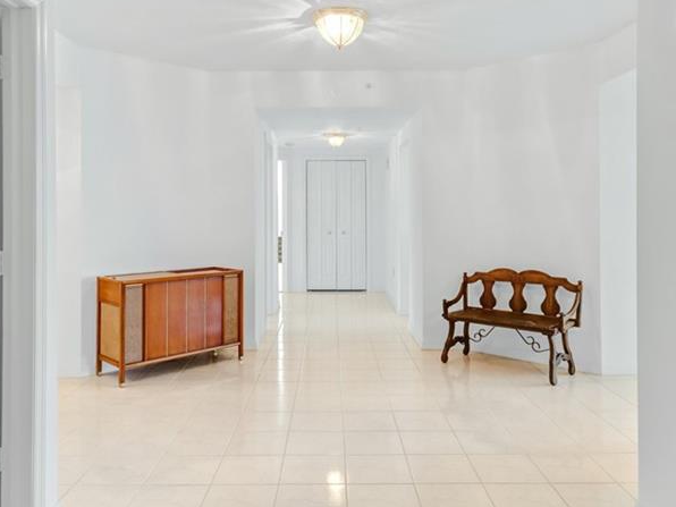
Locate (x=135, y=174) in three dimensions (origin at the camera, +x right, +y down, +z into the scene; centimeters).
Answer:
(-173, -68, 536)

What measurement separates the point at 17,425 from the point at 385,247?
8.26m

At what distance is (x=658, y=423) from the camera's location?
2.45 metres

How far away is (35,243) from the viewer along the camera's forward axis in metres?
2.38

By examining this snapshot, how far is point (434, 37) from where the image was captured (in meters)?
4.57

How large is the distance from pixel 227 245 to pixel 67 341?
5.36 ft

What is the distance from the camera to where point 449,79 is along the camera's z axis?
5761 mm

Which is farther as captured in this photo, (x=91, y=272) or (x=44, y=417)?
(x=91, y=272)

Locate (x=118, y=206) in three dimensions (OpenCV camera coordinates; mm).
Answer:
(-1823, -390, 5216)

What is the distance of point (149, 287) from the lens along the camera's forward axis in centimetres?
486

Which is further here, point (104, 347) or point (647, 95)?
point (104, 347)

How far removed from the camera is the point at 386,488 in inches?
117

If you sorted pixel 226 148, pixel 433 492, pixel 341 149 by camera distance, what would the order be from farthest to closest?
1. pixel 341 149
2. pixel 226 148
3. pixel 433 492

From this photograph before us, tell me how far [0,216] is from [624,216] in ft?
14.7

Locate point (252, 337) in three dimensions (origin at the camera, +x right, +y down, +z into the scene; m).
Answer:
(-0.81, 0.79, 6.02)

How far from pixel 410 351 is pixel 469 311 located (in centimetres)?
78

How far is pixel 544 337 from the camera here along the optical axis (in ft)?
17.7

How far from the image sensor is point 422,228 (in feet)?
19.4

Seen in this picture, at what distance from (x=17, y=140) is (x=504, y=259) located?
4.30 m

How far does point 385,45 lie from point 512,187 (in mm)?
1754

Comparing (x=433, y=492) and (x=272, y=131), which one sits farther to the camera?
(x=272, y=131)

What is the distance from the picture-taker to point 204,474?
3.14m

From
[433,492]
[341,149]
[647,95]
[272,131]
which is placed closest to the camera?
[647,95]
